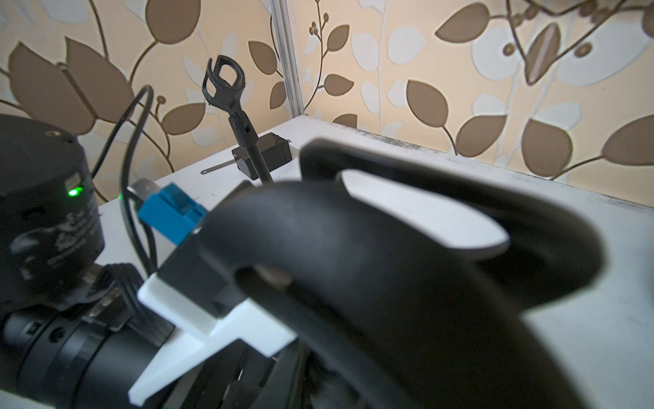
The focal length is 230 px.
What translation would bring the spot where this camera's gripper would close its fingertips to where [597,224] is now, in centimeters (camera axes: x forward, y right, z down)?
(21.6, 36.1, -2.0)

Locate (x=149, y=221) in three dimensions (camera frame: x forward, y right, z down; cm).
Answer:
(8.4, -6.7, 0.7)

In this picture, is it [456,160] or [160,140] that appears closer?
[456,160]

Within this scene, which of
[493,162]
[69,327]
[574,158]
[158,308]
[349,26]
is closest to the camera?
[158,308]

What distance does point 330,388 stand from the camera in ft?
0.205

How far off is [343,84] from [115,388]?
0.637m

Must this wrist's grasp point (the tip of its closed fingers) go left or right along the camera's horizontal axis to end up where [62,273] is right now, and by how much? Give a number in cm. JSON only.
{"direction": "left", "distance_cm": 12.6}

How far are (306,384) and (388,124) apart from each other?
1.882 feet

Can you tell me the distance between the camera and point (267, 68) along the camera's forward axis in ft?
2.202

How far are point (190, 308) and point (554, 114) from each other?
1.721 feet

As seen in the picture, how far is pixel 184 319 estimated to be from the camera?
8.0cm

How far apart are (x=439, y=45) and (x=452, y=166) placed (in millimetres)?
210

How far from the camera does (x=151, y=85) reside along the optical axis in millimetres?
503

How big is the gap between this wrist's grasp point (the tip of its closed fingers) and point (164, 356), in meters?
0.077

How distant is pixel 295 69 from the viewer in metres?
0.700

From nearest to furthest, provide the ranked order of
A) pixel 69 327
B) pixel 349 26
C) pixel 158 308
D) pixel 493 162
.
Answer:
1. pixel 158 308
2. pixel 69 327
3. pixel 493 162
4. pixel 349 26

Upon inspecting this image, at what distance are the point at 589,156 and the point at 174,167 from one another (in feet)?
2.780

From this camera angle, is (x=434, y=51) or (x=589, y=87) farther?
(x=434, y=51)

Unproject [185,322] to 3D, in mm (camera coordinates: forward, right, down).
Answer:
(81, -52, 40)

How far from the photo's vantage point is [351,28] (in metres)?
0.524

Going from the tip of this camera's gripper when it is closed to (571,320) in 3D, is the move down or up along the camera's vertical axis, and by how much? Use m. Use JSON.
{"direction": "down", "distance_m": 0.060}

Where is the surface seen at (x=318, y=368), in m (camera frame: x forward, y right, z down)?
(0.067, -0.004, 0.046)

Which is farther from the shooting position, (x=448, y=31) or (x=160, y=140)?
(x=160, y=140)

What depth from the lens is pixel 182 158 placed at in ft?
1.951

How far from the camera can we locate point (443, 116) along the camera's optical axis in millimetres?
476

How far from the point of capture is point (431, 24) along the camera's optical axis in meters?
0.417

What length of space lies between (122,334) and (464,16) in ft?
1.783
